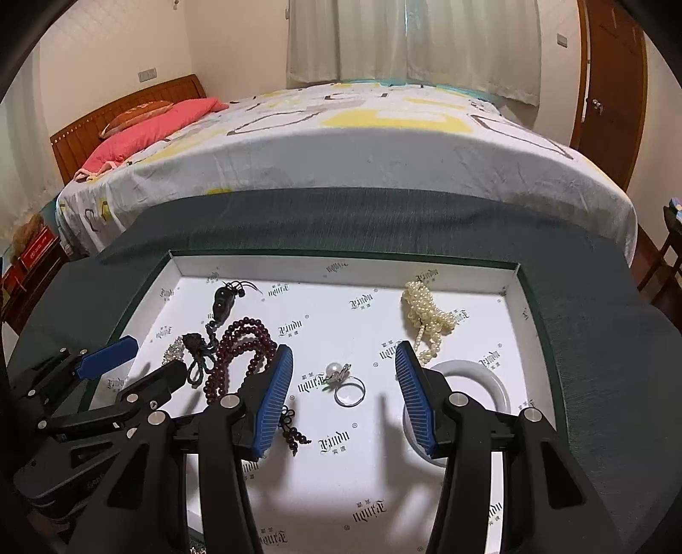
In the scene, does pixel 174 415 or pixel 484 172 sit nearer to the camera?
pixel 174 415

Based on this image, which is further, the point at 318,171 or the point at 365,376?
the point at 318,171

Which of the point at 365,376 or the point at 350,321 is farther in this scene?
the point at 350,321

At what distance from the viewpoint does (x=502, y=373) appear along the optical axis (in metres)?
0.153

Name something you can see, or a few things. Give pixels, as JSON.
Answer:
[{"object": "pearl ring", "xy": [345, 384]}]

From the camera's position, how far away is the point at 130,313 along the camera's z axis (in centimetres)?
17.9

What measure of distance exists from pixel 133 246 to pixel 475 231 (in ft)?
1.708

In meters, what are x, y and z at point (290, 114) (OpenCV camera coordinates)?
(-0.137, -0.437, 0.555)

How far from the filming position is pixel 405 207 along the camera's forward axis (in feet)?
1.060

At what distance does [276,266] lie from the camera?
219 mm

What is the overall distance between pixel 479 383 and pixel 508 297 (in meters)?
0.084

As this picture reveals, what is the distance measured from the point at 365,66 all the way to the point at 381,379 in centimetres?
176.0

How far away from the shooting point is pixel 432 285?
0.672 ft

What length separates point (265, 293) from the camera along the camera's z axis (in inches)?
8.71

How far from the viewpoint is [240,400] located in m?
0.075

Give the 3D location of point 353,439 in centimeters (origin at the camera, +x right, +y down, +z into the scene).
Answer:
(0.5, 9.2, 13.7)

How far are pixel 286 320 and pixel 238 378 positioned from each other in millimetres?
60

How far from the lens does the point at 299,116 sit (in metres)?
0.503
